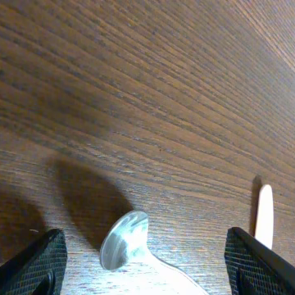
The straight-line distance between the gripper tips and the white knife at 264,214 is 12.2 cm.
